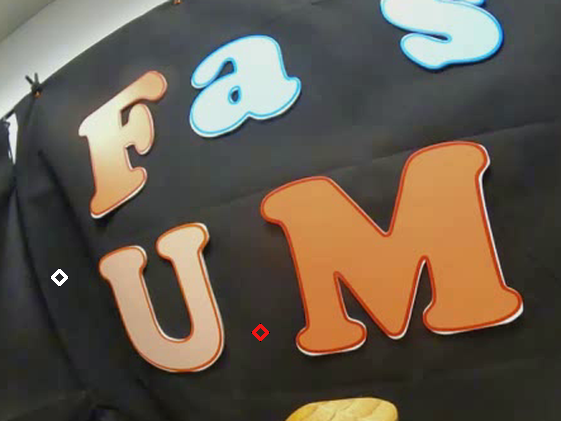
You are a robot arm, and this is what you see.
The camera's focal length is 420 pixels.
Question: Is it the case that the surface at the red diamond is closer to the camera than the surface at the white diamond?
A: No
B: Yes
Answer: B

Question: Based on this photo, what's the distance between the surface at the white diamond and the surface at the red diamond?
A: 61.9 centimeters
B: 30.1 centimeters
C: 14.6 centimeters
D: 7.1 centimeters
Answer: A

